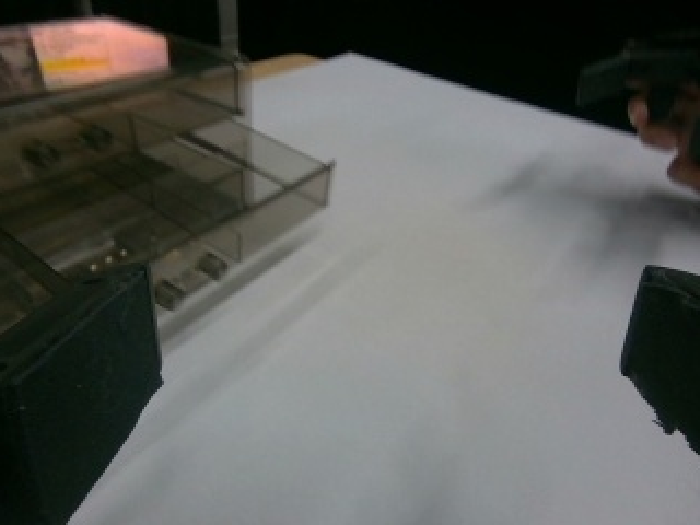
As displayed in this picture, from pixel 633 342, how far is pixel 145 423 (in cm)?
18.4

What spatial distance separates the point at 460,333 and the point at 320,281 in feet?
0.282

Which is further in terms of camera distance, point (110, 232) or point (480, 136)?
point (480, 136)

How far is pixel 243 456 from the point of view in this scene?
192 mm

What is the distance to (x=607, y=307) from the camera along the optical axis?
0.295 metres

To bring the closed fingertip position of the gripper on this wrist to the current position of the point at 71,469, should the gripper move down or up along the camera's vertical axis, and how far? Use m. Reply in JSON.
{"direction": "down", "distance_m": 0.021}

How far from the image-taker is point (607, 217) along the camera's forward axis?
38.4 centimetres

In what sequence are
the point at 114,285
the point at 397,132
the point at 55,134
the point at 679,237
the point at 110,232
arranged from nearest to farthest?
1. the point at 114,285
2. the point at 55,134
3. the point at 110,232
4. the point at 679,237
5. the point at 397,132

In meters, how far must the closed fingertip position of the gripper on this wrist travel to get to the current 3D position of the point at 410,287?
0.178

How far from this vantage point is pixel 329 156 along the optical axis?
41.5 cm

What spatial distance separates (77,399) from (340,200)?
0.305m

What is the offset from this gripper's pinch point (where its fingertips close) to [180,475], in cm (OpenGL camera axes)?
(-7.5, -7.6, -7.0)

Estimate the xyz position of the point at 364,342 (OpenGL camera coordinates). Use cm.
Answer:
(0.7, -4.2, -24.8)

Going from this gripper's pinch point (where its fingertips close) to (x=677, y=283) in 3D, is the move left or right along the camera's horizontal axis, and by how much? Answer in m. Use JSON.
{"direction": "right", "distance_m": 0.046}

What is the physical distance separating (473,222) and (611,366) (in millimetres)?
141

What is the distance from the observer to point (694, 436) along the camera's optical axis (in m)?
0.073

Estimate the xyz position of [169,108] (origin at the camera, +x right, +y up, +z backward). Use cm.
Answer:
(-9.3, 8.0, -24.3)

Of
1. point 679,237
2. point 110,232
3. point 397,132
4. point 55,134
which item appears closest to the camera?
point 55,134

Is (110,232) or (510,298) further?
(510,298)

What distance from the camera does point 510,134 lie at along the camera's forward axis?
505 mm

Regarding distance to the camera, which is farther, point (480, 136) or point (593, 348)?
point (480, 136)

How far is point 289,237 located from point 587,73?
236 millimetres

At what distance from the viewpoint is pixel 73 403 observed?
0.062m

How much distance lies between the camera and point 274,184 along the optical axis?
302 millimetres

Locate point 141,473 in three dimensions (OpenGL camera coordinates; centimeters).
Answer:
(-8.1, -8.2, -18.1)

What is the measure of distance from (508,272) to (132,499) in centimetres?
24.5

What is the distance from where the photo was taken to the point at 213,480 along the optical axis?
0.599ft
